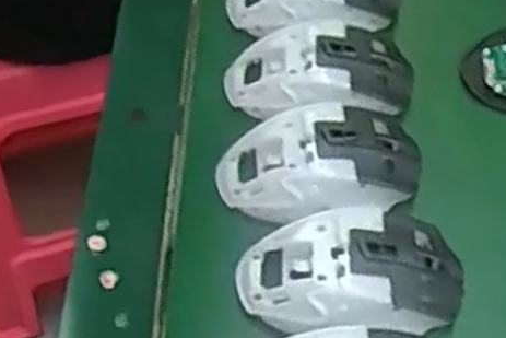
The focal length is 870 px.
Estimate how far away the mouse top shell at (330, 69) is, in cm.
54.6
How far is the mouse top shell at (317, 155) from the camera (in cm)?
49.9
